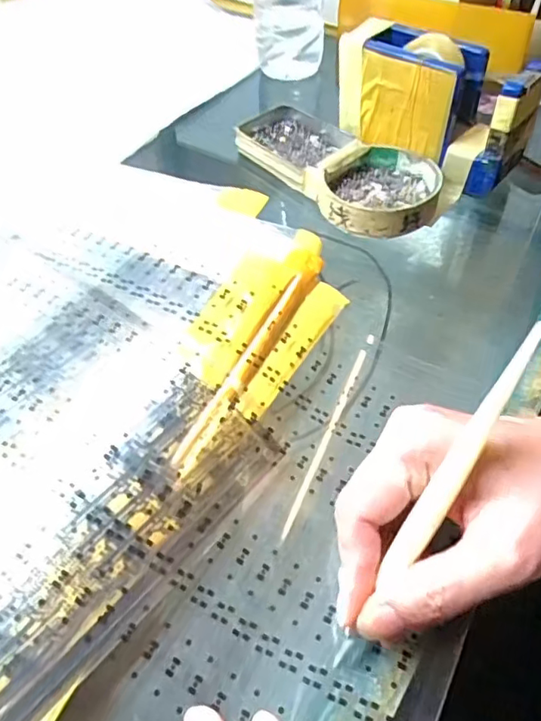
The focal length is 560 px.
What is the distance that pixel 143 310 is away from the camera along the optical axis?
11.39 inches

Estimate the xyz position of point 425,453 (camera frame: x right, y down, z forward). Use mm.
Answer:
(57, 34, 206)

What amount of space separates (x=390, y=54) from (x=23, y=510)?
361mm

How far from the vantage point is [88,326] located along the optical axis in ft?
0.945

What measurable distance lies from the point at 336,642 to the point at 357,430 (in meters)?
0.100

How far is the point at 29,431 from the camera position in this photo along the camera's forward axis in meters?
0.245

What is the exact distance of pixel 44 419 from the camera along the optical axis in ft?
0.813

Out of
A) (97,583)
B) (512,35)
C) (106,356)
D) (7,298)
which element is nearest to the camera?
(97,583)

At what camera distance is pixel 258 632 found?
228 mm

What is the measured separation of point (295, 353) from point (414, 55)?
0.229 metres

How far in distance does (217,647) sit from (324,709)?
46 millimetres

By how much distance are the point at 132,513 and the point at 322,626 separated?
91 millimetres

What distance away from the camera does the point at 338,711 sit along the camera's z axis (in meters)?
0.210

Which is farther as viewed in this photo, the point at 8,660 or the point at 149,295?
the point at 149,295

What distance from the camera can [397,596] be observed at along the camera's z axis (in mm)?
203

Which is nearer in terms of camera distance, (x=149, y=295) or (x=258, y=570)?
(x=258, y=570)

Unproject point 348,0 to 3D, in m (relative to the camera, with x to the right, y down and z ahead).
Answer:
(0.082, -0.377, 0.584)

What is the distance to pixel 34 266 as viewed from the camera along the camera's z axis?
0.317 m

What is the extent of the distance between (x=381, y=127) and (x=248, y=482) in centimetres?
28.9

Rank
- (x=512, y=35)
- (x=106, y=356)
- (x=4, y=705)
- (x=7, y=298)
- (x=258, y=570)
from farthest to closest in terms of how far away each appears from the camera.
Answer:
1. (x=512, y=35)
2. (x=7, y=298)
3. (x=106, y=356)
4. (x=258, y=570)
5. (x=4, y=705)

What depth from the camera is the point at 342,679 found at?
216mm

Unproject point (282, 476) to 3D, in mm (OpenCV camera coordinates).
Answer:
(6, 55, 265)

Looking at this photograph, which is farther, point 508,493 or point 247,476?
point 247,476
